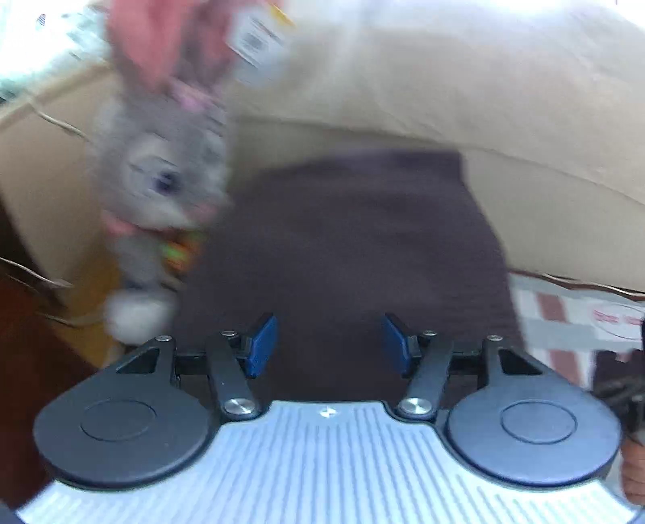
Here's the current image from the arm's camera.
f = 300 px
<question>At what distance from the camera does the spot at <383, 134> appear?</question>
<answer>around 42.5 centimetres</answer>
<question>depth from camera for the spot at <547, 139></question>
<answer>around 35.7 centimetres</answer>
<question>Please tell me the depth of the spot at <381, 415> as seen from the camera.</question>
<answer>around 6.3 centimetres</answer>
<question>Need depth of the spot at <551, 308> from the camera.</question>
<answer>around 44.2 centimetres</answer>
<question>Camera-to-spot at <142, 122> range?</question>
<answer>around 25.1 centimetres</answer>
